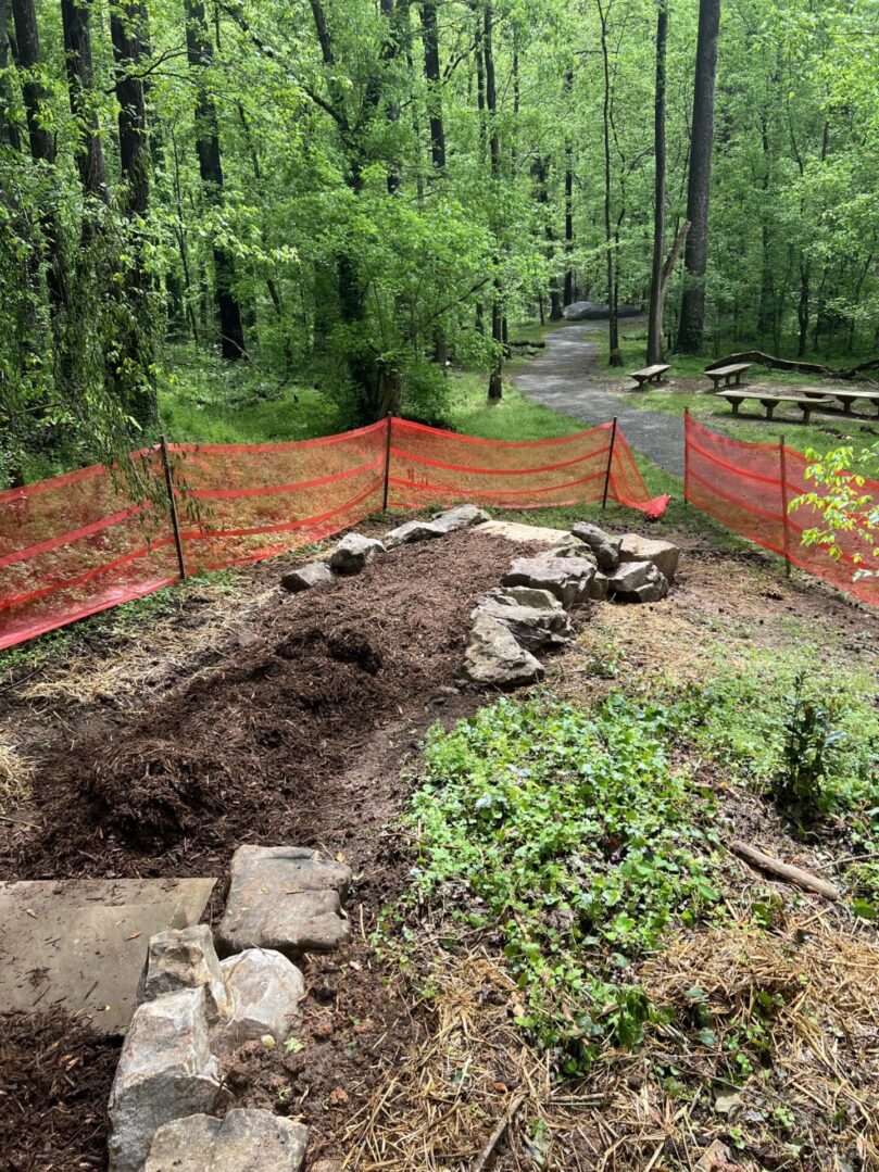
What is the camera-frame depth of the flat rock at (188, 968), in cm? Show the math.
Edges: (208, 926), (209, 1021)
Actual span across the line of sight ≈ 31.5 cm
Span in pixels = √((209 − 208)² + (1021 − 926)²) = 95 px
Focal length ≈ 710 px
Distance = focal length × actual span / span in pixels = 710 × 31.5 / 95 = 235.4 cm
